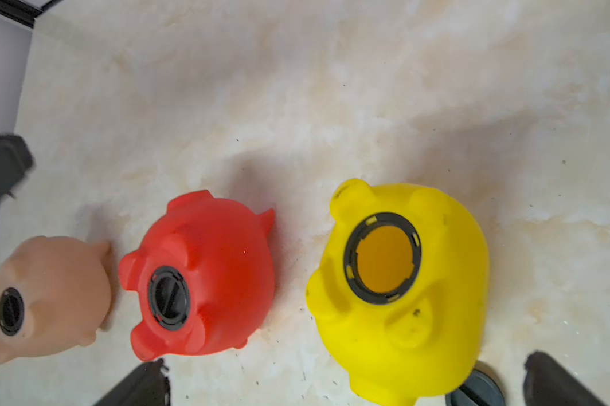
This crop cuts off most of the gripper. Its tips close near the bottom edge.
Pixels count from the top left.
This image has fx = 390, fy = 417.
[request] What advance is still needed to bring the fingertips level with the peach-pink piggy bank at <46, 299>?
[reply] For the fingertips to be even with the peach-pink piggy bank at <46, 299>, the arm must advance 22.0 cm.
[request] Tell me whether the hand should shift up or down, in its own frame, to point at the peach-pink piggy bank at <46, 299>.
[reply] In the end effector's frame, pointing straight at the peach-pink piggy bank at <46, 299> requires the gripper to move down.
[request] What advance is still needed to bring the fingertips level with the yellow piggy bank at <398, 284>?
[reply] For the fingertips to be even with the yellow piggy bank at <398, 284>, the arm must advance 9.5 cm.
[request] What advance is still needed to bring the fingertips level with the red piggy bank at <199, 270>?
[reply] For the fingertips to be even with the red piggy bank at <199, 270>, the arm must advance 14.4 cm.
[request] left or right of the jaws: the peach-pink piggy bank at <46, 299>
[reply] To center on the peach-pink piggy bank at <46, 299>, the arm must translate left.
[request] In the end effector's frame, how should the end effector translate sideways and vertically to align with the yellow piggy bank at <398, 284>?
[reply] The in-plane displacement from the gripper axis to the yellow piggy bank at <398, 284> amounts to 2.8 cm right and 6.0 cm down.
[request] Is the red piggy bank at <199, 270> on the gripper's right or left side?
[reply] The lateral correction needed for the red piggy bank at <199, 270> is to the left.
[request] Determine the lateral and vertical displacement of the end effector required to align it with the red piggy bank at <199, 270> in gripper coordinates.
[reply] Aligning the claw with the red piggy bank at <199, 270> in the gripper's own frame takes 10.2 cm left and 9.5 cm down.
